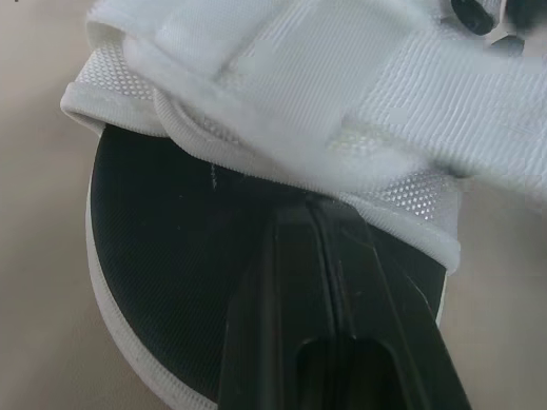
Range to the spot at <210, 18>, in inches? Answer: 3.4 inches.
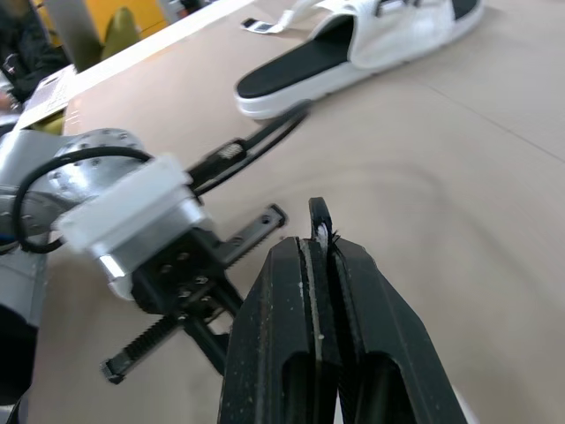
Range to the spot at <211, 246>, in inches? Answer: 6.6 inches.
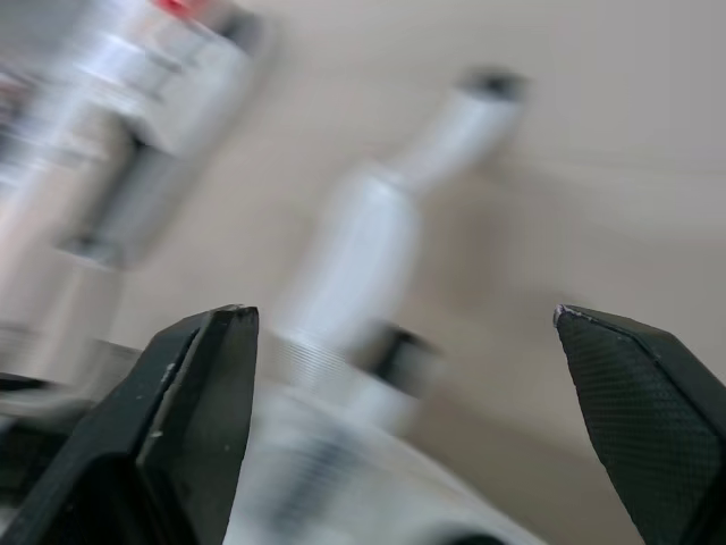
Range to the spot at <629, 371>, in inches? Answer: 2.9 inches.
